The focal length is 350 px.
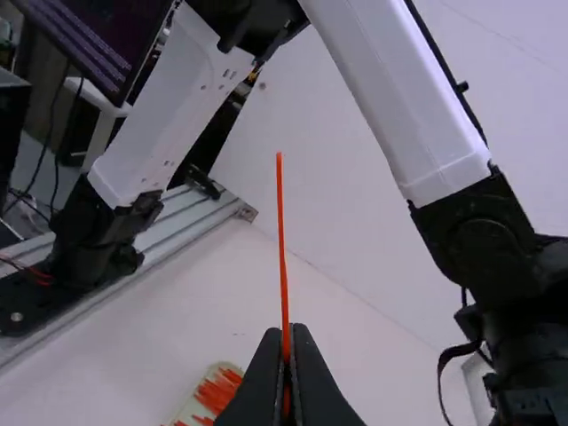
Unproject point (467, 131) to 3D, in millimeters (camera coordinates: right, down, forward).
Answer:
(107, -50, 203)

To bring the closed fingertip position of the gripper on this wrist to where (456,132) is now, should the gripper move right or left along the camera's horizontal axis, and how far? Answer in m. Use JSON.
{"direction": "right", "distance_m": 0.100}

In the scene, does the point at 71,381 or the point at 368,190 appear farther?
the point at 368,190

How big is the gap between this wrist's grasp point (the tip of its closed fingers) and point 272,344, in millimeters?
17

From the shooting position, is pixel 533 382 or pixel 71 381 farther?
pixel 71 381

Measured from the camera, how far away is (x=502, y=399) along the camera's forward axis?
0.16 m

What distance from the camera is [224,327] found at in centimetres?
54.7

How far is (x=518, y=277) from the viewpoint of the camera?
202 mm

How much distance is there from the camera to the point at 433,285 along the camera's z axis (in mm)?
788

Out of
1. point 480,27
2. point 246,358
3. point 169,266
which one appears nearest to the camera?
point 246,358

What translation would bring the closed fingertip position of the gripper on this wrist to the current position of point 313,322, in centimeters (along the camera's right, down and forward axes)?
(5.5, 16.9, 57.9)

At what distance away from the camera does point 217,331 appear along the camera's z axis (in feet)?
1.75

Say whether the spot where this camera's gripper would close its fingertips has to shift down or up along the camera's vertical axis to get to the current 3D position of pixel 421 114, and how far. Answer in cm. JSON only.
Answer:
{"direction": "up", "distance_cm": 9.7}

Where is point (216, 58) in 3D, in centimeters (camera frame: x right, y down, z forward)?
(-5.3, -12.2, 26.5)

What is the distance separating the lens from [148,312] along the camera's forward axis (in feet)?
1.62

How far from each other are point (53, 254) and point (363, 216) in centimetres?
59.4

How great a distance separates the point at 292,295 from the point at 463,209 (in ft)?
1.76

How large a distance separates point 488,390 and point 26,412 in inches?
15.55

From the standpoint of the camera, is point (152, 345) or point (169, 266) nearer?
point (152, 345)

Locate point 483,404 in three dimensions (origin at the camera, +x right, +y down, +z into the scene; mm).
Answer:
(418, 395, 726)

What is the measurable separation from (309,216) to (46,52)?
70.47 inches

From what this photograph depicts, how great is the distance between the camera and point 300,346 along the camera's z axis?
77mm

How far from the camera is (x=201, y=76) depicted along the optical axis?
0.27 m

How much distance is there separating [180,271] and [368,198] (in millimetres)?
427

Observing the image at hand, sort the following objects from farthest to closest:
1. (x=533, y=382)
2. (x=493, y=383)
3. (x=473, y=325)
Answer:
(x=473, y=325)
(x=493, y=383)
(x=533, y=382)

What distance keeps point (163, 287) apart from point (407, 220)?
0.52 meters

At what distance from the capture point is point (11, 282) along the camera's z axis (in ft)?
1.23
